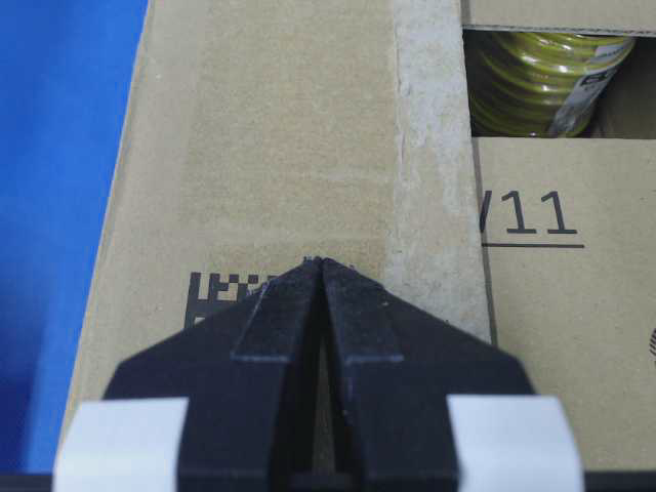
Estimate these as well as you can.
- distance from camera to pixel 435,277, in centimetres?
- Looks like 17.7 centimetres.
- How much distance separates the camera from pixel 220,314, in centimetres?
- The camera is 11.9 centimetres from pixel 220,314.
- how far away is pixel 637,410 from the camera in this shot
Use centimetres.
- Maybe 16.5 centimetres.
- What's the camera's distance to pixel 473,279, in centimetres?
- Roughly 17.7 centimetres.
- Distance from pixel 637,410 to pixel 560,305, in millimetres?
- It's about 32 millimetres.
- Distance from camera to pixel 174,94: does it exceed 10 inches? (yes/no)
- no
